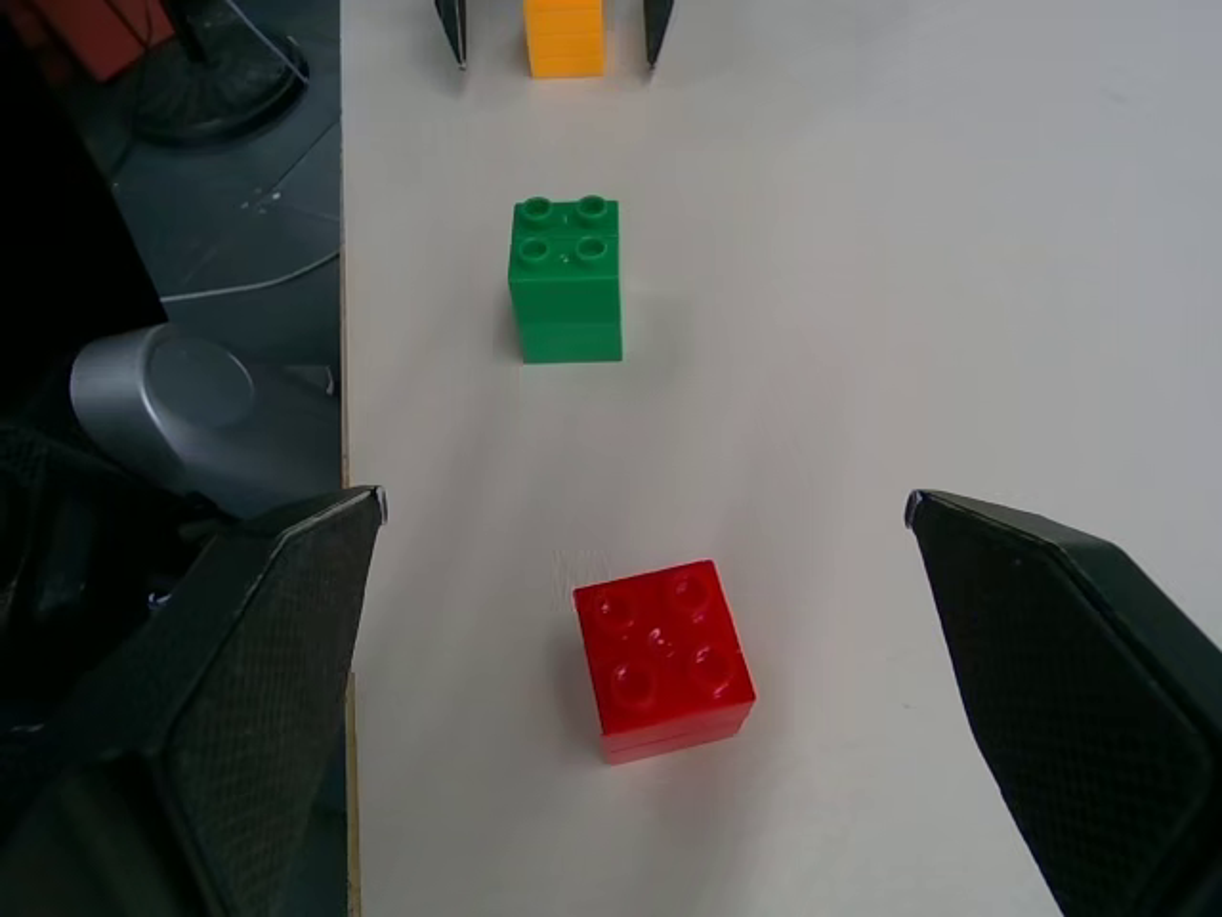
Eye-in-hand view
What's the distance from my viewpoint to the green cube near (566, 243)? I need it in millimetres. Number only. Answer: 206
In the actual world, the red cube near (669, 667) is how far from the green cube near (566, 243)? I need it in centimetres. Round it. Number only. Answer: 12
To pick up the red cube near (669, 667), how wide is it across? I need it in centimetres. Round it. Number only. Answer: 3
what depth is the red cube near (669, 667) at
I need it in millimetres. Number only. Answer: 149
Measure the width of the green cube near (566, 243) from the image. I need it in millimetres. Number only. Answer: 28
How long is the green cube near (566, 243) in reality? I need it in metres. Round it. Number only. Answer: 0.04
